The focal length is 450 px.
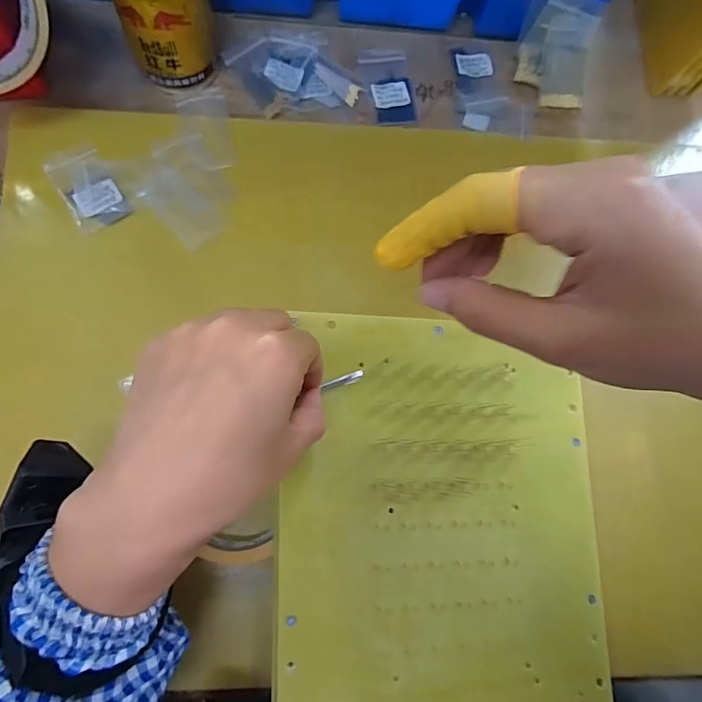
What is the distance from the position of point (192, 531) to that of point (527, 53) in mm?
442

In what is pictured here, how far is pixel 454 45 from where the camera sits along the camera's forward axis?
40.4 centimetres

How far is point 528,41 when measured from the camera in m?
0.399

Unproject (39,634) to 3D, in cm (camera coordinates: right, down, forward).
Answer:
(-11.5, 10.5, 15.2)

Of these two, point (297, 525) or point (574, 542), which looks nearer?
point (297, 525)

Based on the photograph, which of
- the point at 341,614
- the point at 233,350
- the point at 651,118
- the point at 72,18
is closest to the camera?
the point at 233,350

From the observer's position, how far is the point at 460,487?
0.874 feet

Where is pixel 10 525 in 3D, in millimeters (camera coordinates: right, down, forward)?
(-151, 78, 185)

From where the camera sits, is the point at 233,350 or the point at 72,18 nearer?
the point at 233,350

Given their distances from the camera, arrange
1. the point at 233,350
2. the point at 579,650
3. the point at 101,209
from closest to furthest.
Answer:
the point at 233,350, the point at 579,650, the point at 101,209

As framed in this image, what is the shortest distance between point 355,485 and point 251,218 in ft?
0.687

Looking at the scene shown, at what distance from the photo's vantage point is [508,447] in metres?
0.280

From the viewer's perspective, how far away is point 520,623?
0.256 metres

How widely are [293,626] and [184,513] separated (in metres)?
0.117

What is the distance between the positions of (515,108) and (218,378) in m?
0.357

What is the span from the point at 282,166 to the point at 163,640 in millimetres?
313

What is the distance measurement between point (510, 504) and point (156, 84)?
1.284 feet

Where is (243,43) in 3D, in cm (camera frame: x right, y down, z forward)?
(-8.6, -24.1, 37.1)

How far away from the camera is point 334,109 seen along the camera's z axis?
1.224 ft

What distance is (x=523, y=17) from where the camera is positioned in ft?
1.273

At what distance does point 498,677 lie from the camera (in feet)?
0.807

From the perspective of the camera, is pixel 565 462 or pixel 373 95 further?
pixel 373 95

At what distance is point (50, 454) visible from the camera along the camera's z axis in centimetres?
21.1
